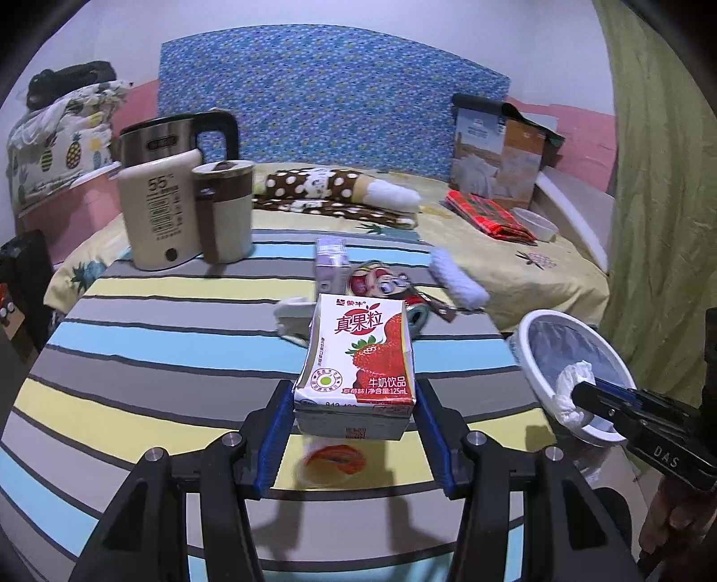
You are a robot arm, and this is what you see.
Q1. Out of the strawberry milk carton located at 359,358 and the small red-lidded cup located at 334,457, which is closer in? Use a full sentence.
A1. When the strawberry milk carton located at 359,358 and the small red-lidded cup located at 334,457 are compared by distance to the camera, the closer is the strawberry milk carton.

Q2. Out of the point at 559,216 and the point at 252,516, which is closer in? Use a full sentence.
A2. When the point at 559,216 and the point at 252,516 are compared by distance to the camera, the closer is the point at 252,516.

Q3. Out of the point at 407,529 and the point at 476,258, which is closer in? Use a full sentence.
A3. When the point at 407,529 and the point at 476,258 are compared by distance to the camera, the closer is the point at 407,529.

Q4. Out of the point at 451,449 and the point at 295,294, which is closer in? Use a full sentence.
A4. When the point at 451,449 and the point at 295,294 are compared by distance to the camera, the closer is the point at 451,449.

